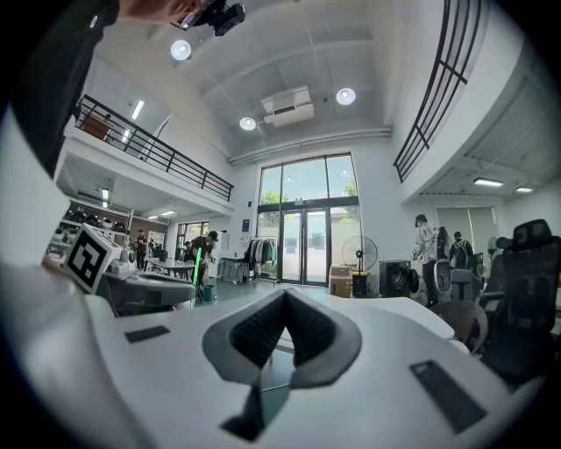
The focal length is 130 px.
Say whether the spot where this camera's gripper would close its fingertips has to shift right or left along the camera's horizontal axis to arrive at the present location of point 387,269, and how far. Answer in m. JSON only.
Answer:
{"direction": "right", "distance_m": 2.289}

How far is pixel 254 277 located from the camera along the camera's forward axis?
14.829 ft

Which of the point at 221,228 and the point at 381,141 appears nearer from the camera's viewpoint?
the point at 381,141

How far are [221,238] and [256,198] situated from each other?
6.702ft

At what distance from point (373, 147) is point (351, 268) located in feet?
13.696

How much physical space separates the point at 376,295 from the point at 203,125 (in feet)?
25.096

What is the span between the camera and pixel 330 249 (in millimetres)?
3934

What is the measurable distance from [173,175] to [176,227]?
509.3cm

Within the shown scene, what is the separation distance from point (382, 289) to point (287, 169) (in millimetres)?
5082

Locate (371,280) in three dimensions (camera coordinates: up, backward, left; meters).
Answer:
(-1.557, -3.022, -2.338)

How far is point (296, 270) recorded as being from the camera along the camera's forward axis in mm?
4156

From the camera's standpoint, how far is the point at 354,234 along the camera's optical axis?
378.8 centimetres

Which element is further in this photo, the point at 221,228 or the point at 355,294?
the point at 221,228

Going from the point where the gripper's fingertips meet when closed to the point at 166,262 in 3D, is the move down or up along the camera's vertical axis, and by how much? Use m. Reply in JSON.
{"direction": "down", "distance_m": 0.697}

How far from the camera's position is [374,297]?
2.499m

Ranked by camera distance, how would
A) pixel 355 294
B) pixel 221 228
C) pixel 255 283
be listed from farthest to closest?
1. pixel 221 228
2. pixel 255 283
3. pixel 355 294

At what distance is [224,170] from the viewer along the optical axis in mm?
5217

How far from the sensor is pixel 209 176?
443.5 cm

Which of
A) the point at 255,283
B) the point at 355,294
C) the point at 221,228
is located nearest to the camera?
the point at 355,294

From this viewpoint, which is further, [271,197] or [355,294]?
[271,197]

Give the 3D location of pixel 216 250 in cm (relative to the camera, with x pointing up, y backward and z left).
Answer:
(-104.2, -455.7, 251.2)

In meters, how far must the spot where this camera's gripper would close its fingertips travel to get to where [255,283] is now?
4.477

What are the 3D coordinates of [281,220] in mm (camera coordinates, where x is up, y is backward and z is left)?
(67, -4653, 90)

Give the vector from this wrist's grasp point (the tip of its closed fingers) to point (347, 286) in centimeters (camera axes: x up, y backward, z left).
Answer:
(-146.2, -267.5, -150.3)

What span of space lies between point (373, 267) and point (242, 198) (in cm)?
513.7

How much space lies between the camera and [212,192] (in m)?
4.675

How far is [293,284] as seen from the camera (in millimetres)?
4037
